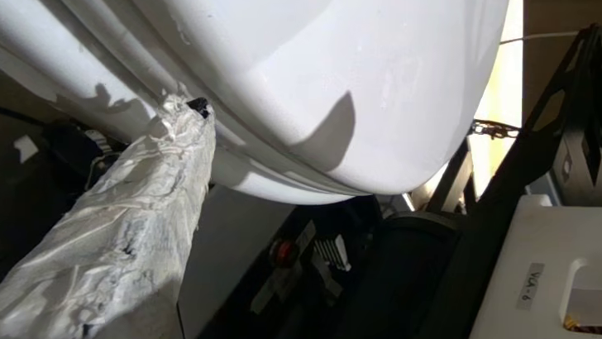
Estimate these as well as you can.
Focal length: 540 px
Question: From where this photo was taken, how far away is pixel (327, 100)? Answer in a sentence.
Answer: The range from the camera to pixel (327, 100) is 6.7 inches.

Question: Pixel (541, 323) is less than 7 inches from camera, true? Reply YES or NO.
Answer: NO

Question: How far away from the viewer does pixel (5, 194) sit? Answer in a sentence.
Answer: The picture puts pixel (5, 194) at a depth of 21.9 inches.

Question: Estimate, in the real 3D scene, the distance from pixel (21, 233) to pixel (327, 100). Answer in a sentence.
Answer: A string stretched from pixel (21, 233) to pixel (327, 100) would measure 19.6 inches.

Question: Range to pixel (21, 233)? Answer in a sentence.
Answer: From the viewpoint of this photo, pixel (21, 233) is 22.5 inches away.

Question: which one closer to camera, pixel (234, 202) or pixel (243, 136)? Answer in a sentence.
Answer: Out of pixel (234, 202) and pixel (243, 136), closest to the camera is pixel (243, 136).

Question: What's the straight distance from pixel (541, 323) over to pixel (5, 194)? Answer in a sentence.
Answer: Pixel (541, 323) and pixel (5, 194) are 19.5 inches apart.

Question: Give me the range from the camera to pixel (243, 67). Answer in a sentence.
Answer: In camera coordinates, pixel (243, 67) has a depth of 5.4 inches.

